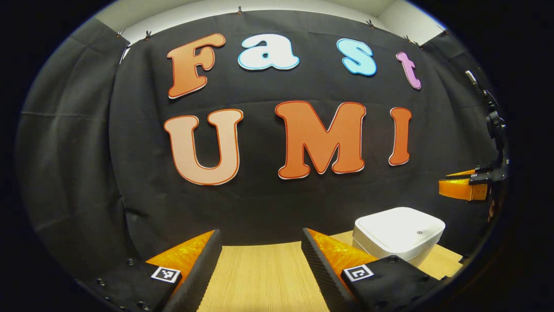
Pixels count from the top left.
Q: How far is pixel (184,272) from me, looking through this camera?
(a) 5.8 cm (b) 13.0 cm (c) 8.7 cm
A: a
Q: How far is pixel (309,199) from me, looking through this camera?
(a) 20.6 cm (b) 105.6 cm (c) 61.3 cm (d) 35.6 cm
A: c
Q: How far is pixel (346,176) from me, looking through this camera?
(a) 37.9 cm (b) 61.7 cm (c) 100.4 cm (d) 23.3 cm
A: b
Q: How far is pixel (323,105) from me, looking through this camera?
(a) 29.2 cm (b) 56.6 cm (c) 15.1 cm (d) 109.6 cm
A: b
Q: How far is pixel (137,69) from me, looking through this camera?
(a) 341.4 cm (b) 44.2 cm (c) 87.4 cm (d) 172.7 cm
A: b
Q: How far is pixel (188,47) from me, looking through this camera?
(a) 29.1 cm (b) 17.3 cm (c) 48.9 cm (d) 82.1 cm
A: c
